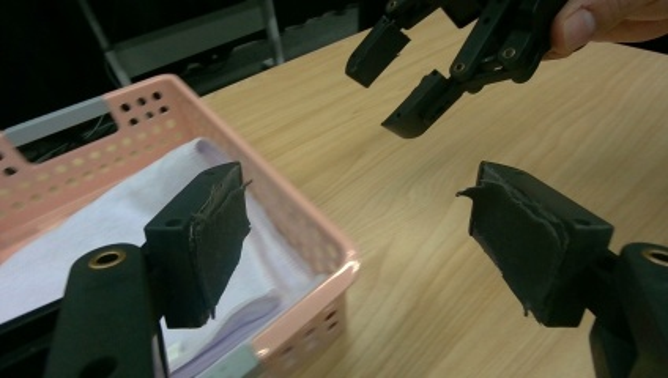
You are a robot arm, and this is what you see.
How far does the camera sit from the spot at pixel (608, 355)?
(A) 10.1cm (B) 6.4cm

(B) 6.4cm

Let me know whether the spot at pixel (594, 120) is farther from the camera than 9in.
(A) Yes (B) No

(A) Yes

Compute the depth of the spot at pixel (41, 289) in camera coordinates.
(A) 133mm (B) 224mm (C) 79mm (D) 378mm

(B) 224mm

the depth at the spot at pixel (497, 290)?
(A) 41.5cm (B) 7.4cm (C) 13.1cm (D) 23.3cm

(D) 23.3cm

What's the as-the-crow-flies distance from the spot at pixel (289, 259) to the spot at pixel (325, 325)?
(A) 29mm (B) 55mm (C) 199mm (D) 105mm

(B) 55mm

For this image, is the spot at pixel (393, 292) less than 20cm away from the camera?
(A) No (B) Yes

(A) No

